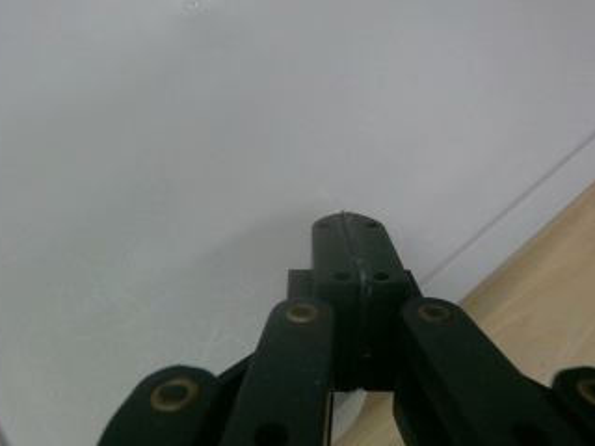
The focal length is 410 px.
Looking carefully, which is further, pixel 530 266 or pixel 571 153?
pixel 530 266

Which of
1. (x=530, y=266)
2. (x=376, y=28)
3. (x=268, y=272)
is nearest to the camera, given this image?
(x=268, y=272)

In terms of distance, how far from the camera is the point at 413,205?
12.0 cm

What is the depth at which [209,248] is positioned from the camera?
0.399 ft

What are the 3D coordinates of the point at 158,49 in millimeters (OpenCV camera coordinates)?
(-49, -62, 143)

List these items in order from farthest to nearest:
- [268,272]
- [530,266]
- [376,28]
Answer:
[530,266], [376,28], [268,272]

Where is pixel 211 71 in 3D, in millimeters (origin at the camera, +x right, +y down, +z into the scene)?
(-30, -52, 140)

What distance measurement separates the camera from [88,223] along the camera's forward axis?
125 mm

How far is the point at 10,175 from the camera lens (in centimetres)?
13.0

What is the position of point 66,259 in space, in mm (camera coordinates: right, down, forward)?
(-69, 11, 121)

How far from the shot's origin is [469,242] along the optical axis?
0.115 m

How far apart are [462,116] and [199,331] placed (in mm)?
104

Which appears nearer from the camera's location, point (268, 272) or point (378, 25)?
point (268, 272)

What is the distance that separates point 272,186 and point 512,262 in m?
0.225

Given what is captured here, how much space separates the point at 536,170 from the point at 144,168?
12.2 centimetres

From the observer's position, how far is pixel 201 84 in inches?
5.44

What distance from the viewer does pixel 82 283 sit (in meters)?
0.119

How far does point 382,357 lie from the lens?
76 mm

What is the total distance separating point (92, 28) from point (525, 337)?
295 millimetres

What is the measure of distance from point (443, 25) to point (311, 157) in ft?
0.224

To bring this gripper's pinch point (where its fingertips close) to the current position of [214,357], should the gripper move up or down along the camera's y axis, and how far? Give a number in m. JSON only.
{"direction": "down", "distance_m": 0.030}

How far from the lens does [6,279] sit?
119mm

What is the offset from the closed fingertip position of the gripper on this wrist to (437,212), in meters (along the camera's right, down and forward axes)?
(0.029, -0.011, 0.006)

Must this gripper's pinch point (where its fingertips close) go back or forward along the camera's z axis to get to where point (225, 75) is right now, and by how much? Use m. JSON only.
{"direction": "forward", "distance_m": 0.026}

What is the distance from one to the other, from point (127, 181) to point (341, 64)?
0.264 feet

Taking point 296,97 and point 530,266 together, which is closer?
point 296,97

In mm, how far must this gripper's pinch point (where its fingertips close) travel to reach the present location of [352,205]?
16
